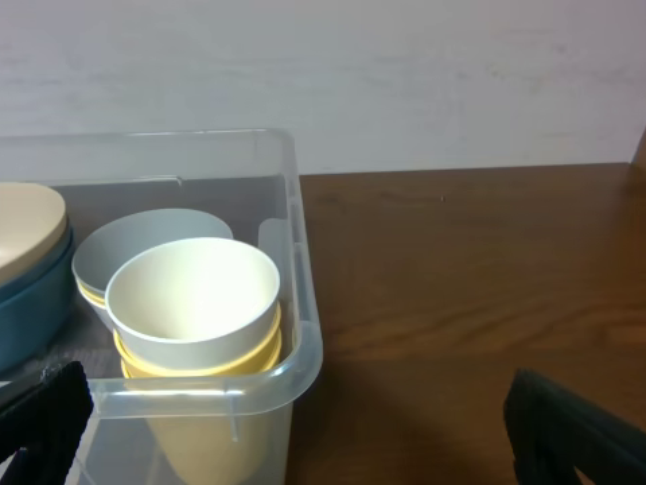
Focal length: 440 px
depth of the surface at <610, 224>
Reply in plain English.
=> 0.510 m, roughly.
How far is the stacked cups at <195, 313> from me, looking through this camera? Reply in plain English.
=> 0.221 m.
Which is farther away in this picture, the surface at <517, 446> or the surface at <284, 43>? Reply in plain English.
=> The surface at <284, 43> lies farther out.
How far is the surface at <544, 348> from where the picture was taken? Reply in plain English.
=> 0.347 m or so.
The surface at <287, 282> vs the surface at <323, 68>: is the first one farther from the camera?
=> Nope.
Tell me the distance from the camera to the surface at <166, 58>. Reply in plain English.
=> The camera is 0.514 m from the surface at <166, 58>.
